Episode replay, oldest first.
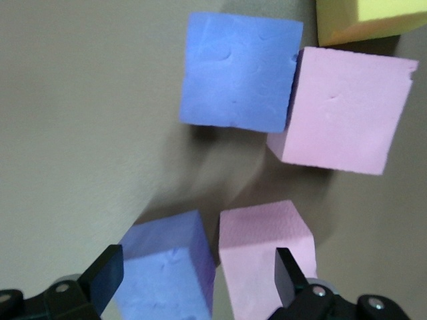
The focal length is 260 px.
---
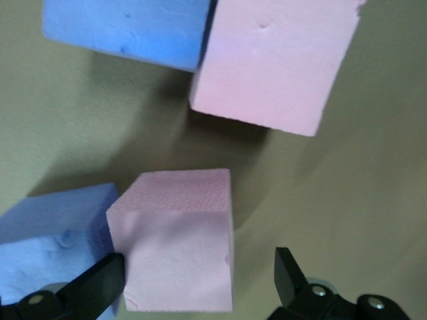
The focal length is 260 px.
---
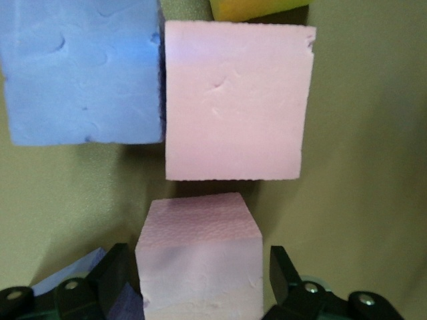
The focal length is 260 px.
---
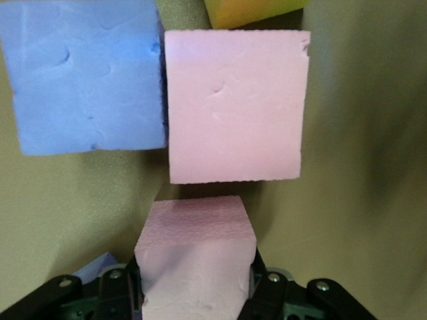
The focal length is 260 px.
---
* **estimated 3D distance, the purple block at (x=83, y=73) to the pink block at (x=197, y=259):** 9.5 cm.
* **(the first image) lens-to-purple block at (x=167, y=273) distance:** 16.5 cm.
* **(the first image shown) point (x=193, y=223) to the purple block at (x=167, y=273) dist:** 4.2 cm.
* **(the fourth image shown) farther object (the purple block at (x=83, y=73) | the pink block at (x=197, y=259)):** The pink block.
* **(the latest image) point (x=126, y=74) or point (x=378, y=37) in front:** Point (x=126, y=74).
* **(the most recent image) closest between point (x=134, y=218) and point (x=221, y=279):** Point (x=221, y=279).
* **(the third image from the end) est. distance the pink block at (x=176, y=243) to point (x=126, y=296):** 4.5 cm.
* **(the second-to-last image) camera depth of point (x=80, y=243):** 17.5 cm.
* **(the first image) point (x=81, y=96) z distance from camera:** 20.2 cm.
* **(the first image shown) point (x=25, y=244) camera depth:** 23.5 cm.
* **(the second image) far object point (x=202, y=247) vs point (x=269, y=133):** Point (x=269, y=133).
